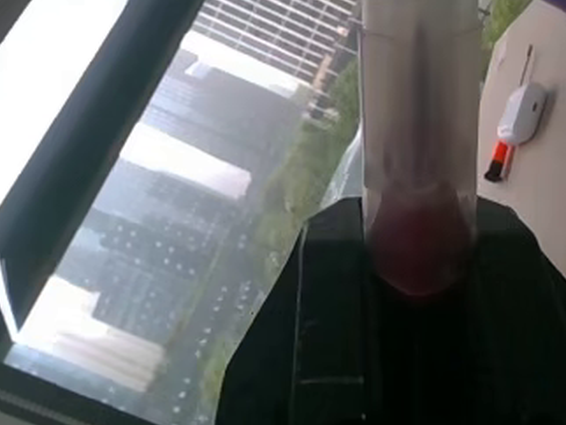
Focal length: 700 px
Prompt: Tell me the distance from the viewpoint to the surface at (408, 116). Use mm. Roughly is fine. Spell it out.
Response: Sixty-eight millimetres.

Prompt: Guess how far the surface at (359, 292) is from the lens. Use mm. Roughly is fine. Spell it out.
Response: Sixty-nine millimetres.

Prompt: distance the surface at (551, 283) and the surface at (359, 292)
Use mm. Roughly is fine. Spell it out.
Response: Nineteen millimetres.

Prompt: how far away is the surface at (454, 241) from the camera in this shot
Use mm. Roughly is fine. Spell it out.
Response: Seventy-one millimetres.

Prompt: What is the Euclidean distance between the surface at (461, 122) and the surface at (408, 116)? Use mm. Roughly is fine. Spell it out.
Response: Six millimetres.

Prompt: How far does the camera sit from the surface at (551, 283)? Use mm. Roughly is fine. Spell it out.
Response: Sixty-nine millimetres.

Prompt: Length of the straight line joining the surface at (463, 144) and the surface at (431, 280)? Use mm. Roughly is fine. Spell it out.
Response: Fourteen millimetres.

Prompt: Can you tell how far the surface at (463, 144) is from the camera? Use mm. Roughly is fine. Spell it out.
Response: Seventy millimetres.

